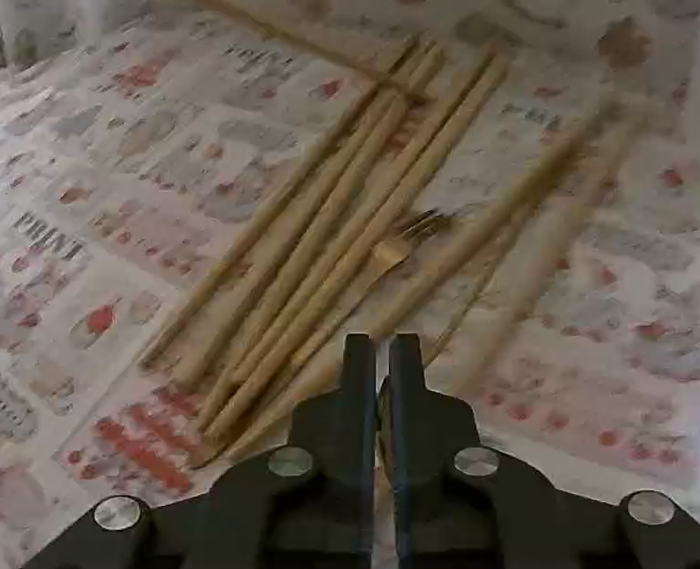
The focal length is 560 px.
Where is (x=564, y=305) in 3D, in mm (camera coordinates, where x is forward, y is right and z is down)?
(178, 71, 8)

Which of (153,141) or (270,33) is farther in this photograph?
(270,33)

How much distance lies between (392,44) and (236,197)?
0.482ft

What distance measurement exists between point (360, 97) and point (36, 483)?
0.712 ft

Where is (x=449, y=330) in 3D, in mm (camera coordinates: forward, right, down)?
(177, 32, 15)

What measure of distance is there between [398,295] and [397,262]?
0.045ft

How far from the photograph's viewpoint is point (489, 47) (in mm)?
290

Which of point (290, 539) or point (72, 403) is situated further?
point (72, 403)

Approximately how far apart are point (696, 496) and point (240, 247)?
0.17 metres

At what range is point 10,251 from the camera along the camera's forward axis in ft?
0.72

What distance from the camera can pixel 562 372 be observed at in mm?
163

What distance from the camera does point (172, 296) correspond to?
0.646ft

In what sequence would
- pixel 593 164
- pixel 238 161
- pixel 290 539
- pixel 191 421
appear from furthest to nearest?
pixel 238 161 > pixel 593 164 > pixel 191 421 > pixel 290 539

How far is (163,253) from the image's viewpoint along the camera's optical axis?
0.692ft

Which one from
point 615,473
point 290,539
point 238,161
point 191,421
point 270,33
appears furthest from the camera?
point 270,33

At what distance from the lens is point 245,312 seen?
18.9 cm

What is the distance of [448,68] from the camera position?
280 mm

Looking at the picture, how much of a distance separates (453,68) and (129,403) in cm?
22.8

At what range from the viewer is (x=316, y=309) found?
18.4cm

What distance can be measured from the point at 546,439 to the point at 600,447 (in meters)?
0.02

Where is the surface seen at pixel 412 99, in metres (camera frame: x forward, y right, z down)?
(0.265, 0.031, -0.091)

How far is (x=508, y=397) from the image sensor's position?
0.16 m

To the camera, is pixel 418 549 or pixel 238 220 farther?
pixel 238 220
